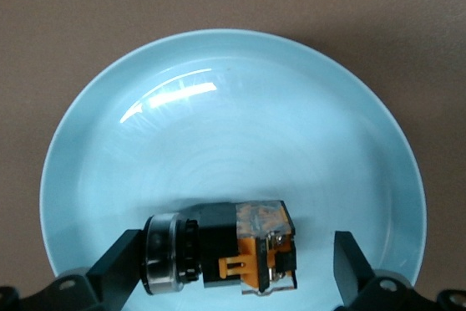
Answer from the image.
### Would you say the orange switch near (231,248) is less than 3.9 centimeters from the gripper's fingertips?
Yes

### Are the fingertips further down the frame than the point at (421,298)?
No

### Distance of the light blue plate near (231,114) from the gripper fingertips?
Approximately 6.8 centimeters

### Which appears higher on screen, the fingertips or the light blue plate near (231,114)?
The light blue plate near (231,114)

